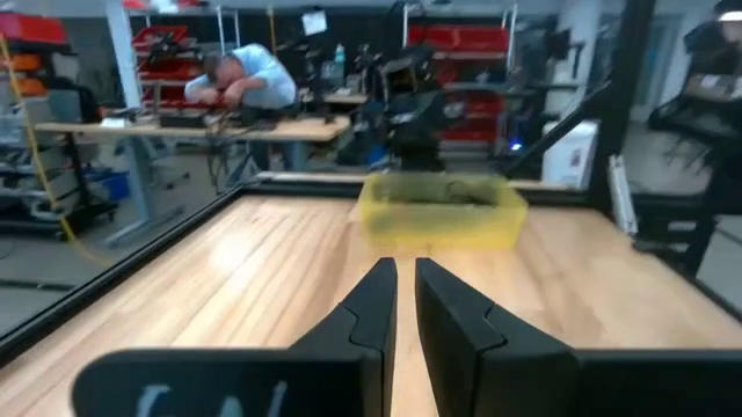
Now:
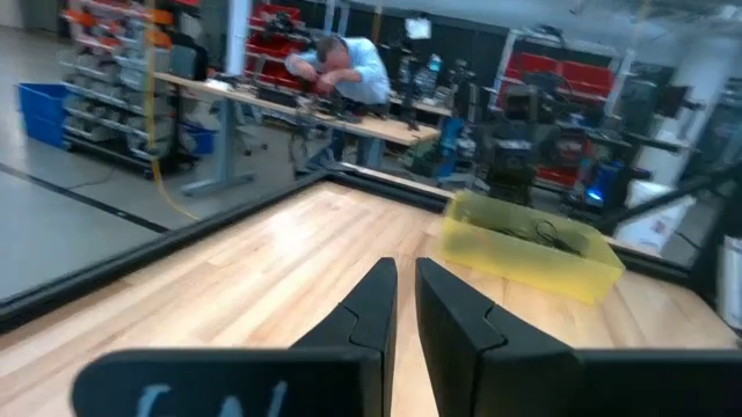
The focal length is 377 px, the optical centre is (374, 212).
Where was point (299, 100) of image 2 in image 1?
[206, 120]
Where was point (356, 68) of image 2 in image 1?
[257, 75]
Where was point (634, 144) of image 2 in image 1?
[540, 90]
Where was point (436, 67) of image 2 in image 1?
[341, 57]
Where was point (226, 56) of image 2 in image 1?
[123, 89]
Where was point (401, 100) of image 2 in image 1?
[312, 96]
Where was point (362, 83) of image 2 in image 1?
[267, 89]
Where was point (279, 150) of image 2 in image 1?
[201, 175]
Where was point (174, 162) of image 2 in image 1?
[87, 216]
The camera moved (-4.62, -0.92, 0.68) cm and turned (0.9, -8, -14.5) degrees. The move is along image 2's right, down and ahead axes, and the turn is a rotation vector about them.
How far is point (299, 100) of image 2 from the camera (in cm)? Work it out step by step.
Match in image 1: (206, 120)
Lens distortion: small
With the camera's turn undone = (206, 120) rotated by (-0.9, 8, 14.5) degrees = (291, 99)
Disparity in x = 291 - 299 = -8 px, too small to triangulate
Depth by eye ~ 236.7 cm
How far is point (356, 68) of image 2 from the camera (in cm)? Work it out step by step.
Match in image 1: (257, 75)
Lens distortion: small
With the camera's turn undone = (257, 75) rotated by (-0.9, 8, 14.5) degrees = (348, 67)
Disparity in x = 348 - 356 = -8 px, too small to triangulate
Depth by eye ~ 234.5 cm
